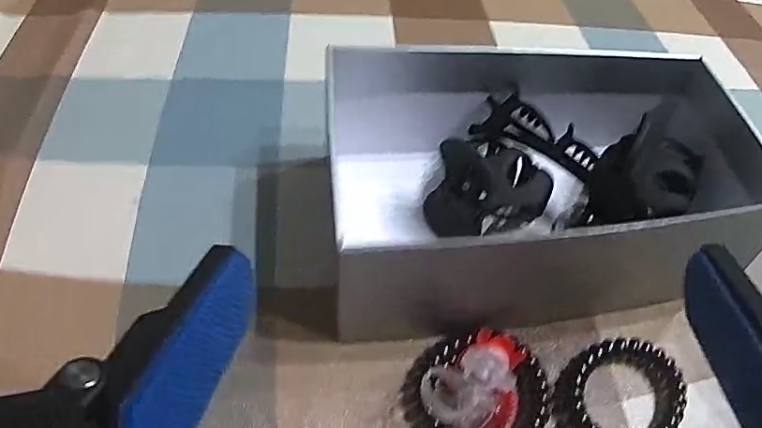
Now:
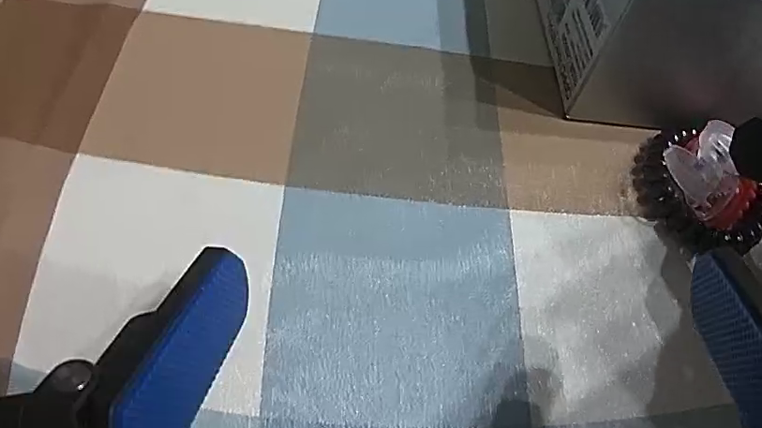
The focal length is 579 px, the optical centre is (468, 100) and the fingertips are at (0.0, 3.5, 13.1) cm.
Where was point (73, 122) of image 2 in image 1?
out of view
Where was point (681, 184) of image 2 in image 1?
[438, 412]
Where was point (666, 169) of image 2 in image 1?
[422, 398]
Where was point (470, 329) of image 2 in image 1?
out of view
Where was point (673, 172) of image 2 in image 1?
[428, 403]
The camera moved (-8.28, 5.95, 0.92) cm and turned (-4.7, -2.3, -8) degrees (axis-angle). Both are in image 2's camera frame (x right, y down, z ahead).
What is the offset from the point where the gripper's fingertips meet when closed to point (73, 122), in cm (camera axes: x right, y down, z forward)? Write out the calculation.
Same point in image 1: out of view, so can't triangulate
Depth ≈ 14.2 cm
Right of the camera ≈ -11.7 cm
Down from the camera ≈ 0.6 cm
Offset = (right, down, depth) - fingertips = (-11.7, 0.6, 14.2) - (0.0, 3.5, 13.1) = (-11.7, -2.9, 1.1) cm
Would the fingertips close on that exact spot? no
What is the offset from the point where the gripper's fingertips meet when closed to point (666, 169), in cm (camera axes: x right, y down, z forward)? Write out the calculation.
Same point in image 1: (422, 398)
Lens distortion: large, but it mostly cancels out here
Corrected for the turn = (422, 398) rotated by (4.7, 2.3, 8) degrees = (410, 332)
Disparity in x = 410 - 666 = -256 px
Pixels from centre = 410 - 468 = -58 px
Depth = (focal length × move right - pixels from centre × move ahead) / disparity = (579 × (-8.28) - (-58) × 0.92) / (-256) = (-4794.12 - (-53.36)) / (-256) = -4740.76 / (-256) = 18.5 cm
Right of the camera ≈ 6.6 cm
Down from the camera ≈ 2.3 cm
Offset = (right, down, depth) - fingertips = (6.6, 2.3, 18.5) - (0.0, 3.5, 13.1) = (6.6, -1.2, 5.4) cm
Would the fingertips close on that exact spot? no
